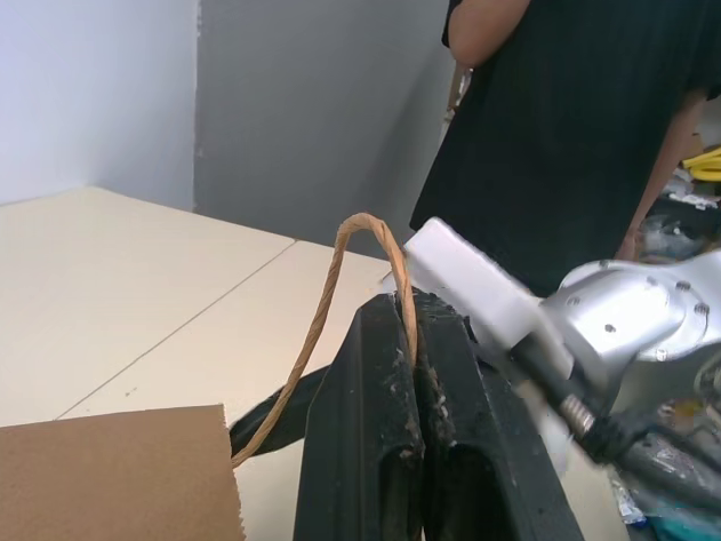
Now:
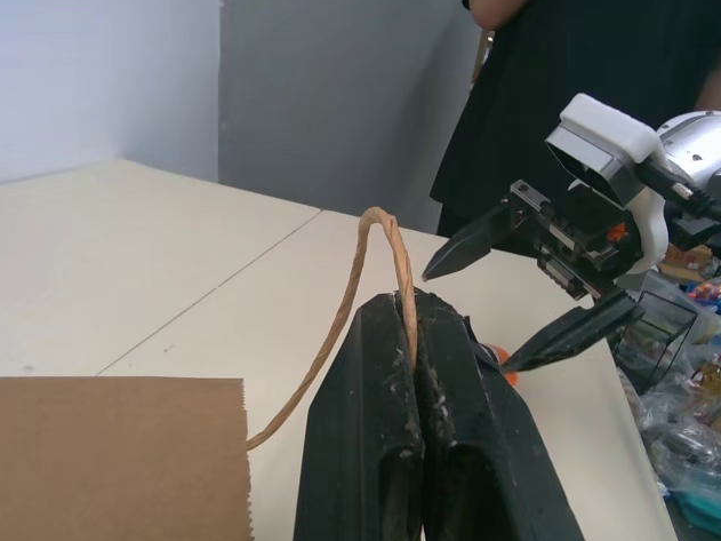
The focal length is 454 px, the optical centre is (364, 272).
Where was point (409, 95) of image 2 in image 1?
[384, 126]
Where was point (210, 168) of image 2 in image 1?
[185, 197]
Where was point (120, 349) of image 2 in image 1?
[82, 391]
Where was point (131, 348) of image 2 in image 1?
[94, 390]
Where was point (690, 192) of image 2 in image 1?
moved
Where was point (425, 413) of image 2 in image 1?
on the gripper
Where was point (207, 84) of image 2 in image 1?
[183, 112]
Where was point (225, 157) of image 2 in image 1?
[201, 185]
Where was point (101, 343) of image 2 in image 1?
[61, 386]
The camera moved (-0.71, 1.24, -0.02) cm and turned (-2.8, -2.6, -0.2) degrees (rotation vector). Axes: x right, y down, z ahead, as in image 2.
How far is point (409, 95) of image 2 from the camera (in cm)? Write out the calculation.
Match in image 1: (384, 126)
Lens distortion: small
Corrected for the turn = (384, 126) rotated by (2.8, 2.6, 0.2) degrees = (406, 101)
Disparity in y = 101 - 95 = 6 px, too small to triangulate
Depth ≈ 88.5 cm
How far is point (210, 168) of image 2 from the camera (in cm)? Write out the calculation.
Match in image 1: (185, 197)
Lens distortion: small
Corrected for the turn = (185, 197) rotated by (2.8, 2.6, 0.2) degrees = (207, 175)
Disparity in y = 175 - 168 = 7 px, too small to triangulate
Depth ≈ 96.1 cm
